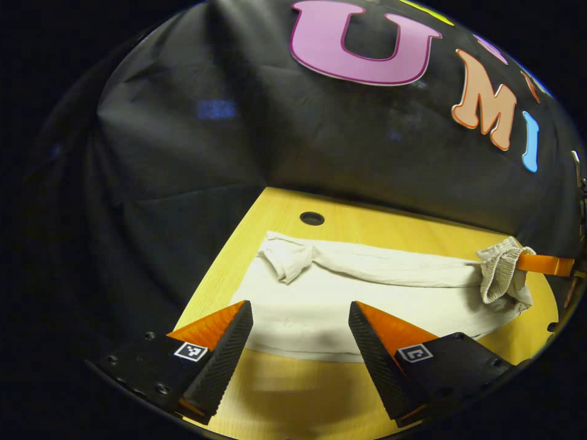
Which of these is closer to the viewer: the trousers at 342,299 or the spot at pixel 429,133? Tell me briefly.

The trousers at 342,299, by the look of it.

Which of these is closer to the viewer: the spot at pixel 446,231 or the spot at pixel 214,127? Tell me briefly.

The spot at pixel 214,127, by the look of it.

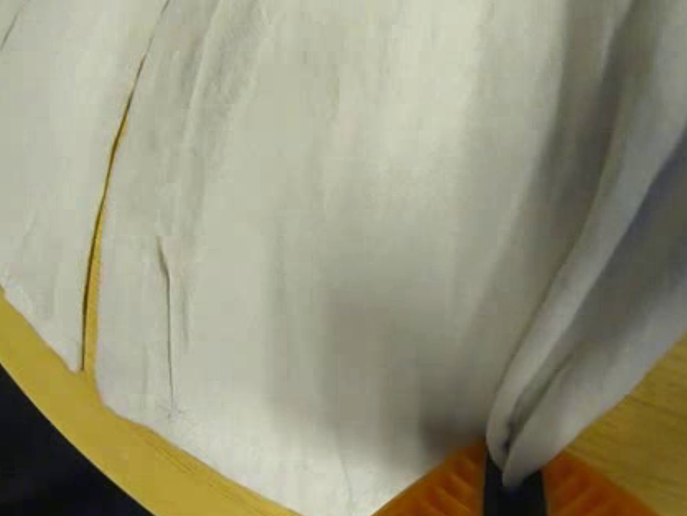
Which of these is closer to the viewer: the spot at pixel 122,243 or the spot at pixel 343,75? Tell me briefly.

The spot at pixel 343,75, by the look of it.

Which of these is closer to the viewer: the spot at pixel 219,132 or the spot at pixel 407,93? Tell me briefly.

The spot at pixel 407,93, by the look of it.

